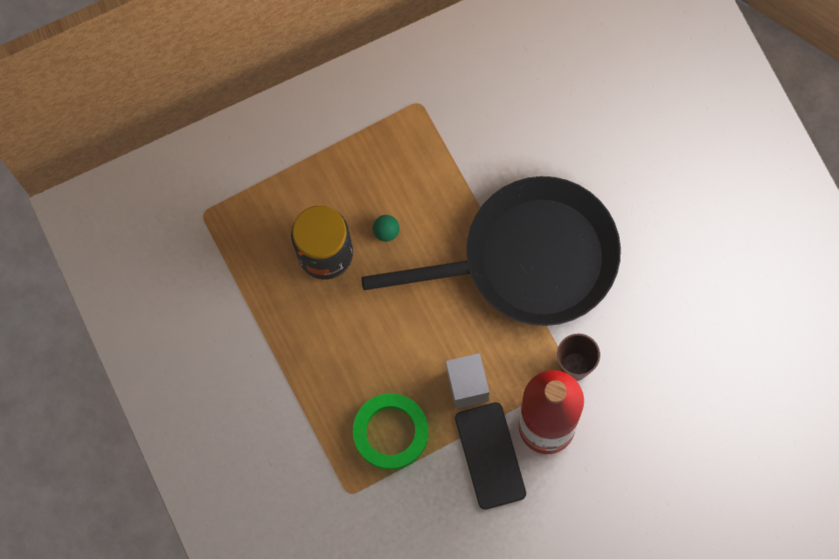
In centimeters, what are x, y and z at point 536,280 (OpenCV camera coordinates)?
(18.3, 0.2, 310.8)

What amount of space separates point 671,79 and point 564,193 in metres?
0.264

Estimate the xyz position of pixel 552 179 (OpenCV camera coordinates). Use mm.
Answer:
(209, -157, 3104)

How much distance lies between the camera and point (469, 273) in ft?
10.112

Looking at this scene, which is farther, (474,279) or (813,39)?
(813,39)

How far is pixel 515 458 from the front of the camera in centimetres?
304.0

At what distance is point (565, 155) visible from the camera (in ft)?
10.363

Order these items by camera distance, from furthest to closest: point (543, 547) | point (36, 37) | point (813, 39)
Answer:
1. point (813, 39)
2. point (543, 547)
3. point (36, 37)

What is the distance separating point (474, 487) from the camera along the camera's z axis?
303.3cm

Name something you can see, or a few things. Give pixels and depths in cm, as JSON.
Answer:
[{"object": "jar", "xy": [322, 242], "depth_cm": 299.1}, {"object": "phone", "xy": [490, 456], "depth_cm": 304.2}]

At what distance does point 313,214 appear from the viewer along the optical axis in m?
3.002

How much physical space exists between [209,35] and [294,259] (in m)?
0.376

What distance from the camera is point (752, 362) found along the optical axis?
307.5 cm

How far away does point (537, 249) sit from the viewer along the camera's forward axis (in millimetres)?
3119

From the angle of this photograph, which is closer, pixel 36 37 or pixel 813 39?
pixel 36 37

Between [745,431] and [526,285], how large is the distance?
408 millimetres

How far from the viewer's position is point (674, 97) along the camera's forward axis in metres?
3.177

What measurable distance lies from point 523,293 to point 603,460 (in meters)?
0.289
